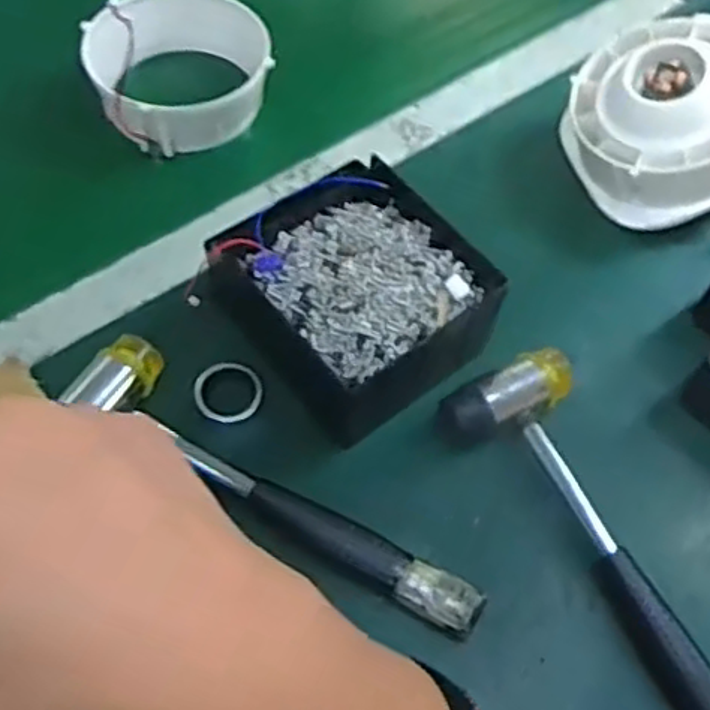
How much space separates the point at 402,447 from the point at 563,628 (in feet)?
0.427

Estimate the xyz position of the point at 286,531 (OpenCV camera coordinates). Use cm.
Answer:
(-3.6, 9.4, 46.6)

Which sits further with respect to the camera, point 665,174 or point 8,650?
point 665,174

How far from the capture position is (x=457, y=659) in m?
0.455

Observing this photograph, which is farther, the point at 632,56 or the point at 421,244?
the point at 632,56

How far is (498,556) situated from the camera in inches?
18.69

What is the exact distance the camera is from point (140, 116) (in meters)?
0.587

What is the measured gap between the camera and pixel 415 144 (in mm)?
643

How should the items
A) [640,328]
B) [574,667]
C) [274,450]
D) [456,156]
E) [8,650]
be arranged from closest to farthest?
[8,650]
[574,667]
[274,450]
[640,328]
[456,156]

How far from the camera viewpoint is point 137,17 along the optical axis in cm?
62.5

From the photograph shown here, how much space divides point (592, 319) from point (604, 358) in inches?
1.24

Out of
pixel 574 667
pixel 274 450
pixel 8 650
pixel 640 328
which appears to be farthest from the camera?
pixel 640 328

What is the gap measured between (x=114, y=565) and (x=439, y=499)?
0.961 feet

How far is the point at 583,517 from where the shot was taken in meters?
0.476

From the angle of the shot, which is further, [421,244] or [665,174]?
[665,174]

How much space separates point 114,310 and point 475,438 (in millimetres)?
240

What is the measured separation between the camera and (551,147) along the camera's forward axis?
64.3 centimetres

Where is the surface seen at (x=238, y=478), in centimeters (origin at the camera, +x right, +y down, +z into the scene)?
(-6.3, 6.7, 47.7)

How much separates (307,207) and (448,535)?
0.678 ft

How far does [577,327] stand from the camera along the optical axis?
56.4 cm

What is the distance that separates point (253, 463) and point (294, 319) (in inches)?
3.32

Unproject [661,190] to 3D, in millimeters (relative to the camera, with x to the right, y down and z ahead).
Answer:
(211, -113, 589)

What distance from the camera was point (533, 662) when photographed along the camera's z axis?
1.481ft
